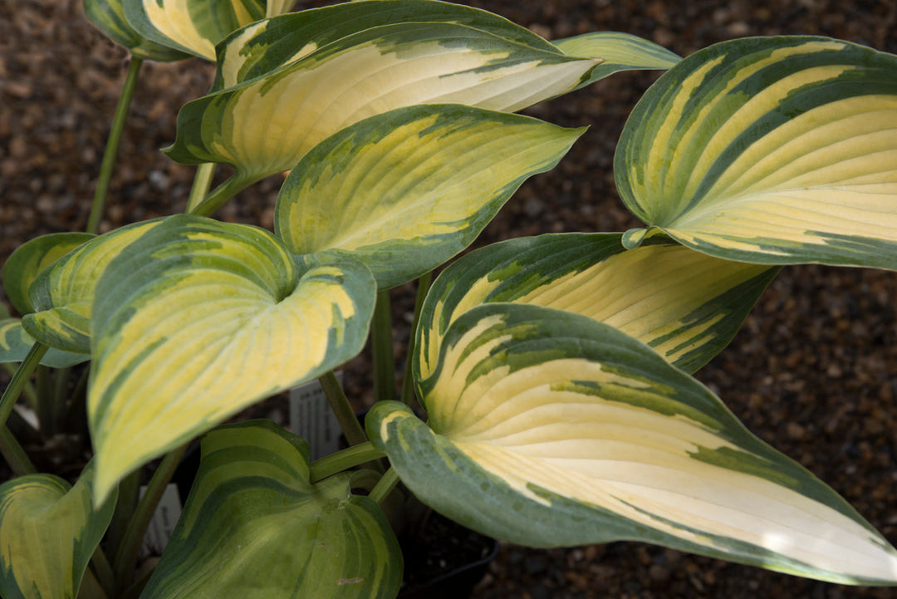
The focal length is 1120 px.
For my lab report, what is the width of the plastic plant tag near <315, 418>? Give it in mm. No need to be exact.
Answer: 23 mm
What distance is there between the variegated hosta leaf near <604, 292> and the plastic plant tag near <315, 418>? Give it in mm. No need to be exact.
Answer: 194 mm
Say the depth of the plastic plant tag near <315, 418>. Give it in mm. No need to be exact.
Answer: 577 mm
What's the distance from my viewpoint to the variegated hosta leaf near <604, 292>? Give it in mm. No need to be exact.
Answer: 449 mm
